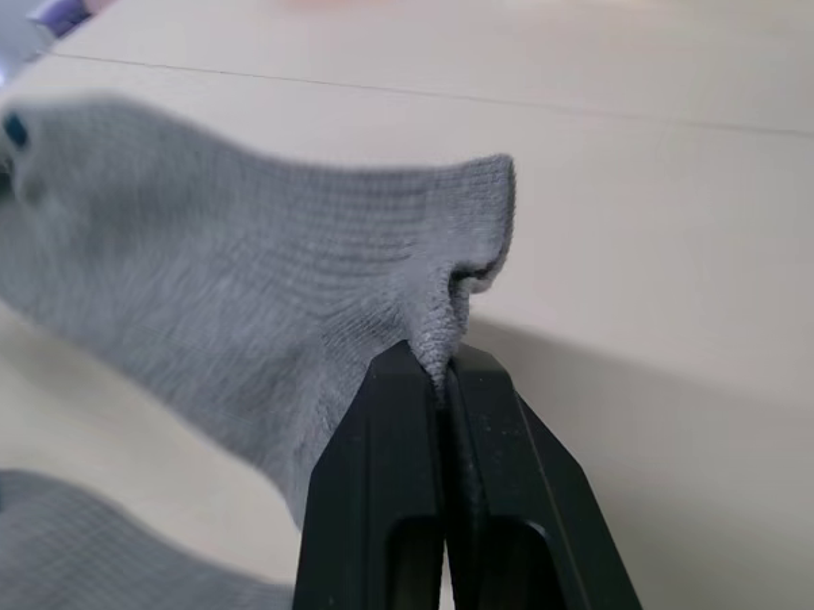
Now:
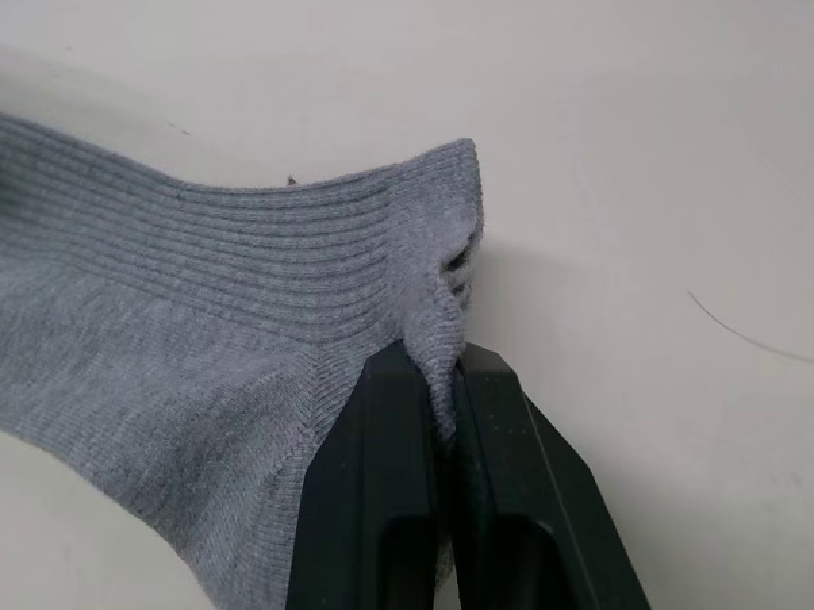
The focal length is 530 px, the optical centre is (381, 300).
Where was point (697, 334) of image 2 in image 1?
out of view
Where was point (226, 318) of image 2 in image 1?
moved
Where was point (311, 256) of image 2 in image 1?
moved
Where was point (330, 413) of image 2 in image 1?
moved
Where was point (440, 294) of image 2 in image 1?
moved
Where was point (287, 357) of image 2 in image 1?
moved
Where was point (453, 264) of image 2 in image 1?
on the gripper
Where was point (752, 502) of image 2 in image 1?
out of view
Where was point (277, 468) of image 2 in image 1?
moved
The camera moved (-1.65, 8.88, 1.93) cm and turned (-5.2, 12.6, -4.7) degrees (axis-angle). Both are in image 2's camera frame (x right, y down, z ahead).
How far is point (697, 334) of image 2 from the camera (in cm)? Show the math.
In image 1: out of view, so can't triangulate
Depth by eye ≈ 12.0 cm
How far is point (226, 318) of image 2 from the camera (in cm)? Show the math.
In image 1: it moved, so can't triangulate
Depth by eye ≈ 11.4 cm
